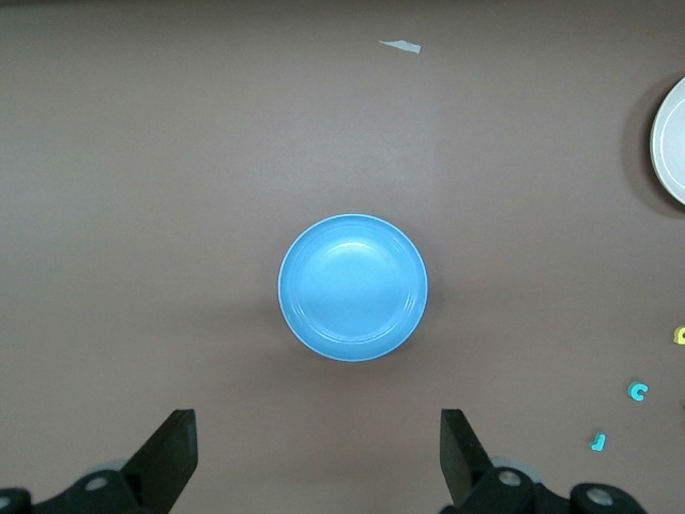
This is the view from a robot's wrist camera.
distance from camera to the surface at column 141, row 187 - 56 cm.
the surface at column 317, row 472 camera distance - 60 cm.
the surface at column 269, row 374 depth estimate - 58 cm.
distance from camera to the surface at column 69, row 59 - 54 cm.
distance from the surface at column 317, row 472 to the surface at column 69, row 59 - 66 cm.
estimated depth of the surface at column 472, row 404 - 59 cm.
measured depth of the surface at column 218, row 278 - 57 cm.
